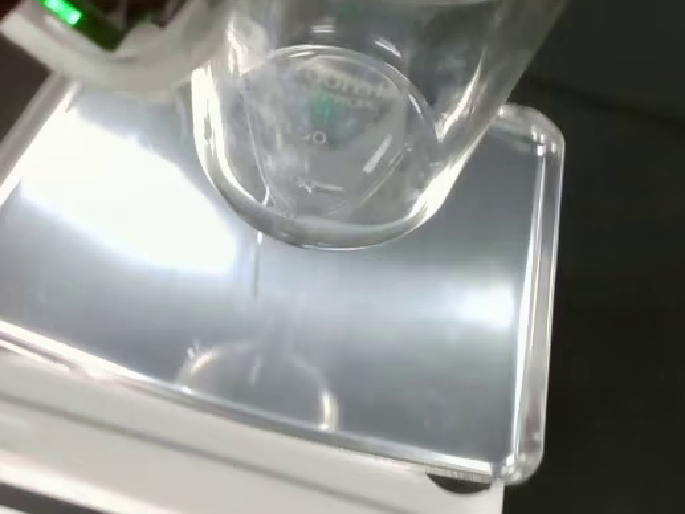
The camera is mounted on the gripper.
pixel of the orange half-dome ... Orange half-dome not found
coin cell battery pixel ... Not in frame
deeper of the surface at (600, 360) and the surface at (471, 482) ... The surface at (600, 360)
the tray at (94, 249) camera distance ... 25.1 centimeters
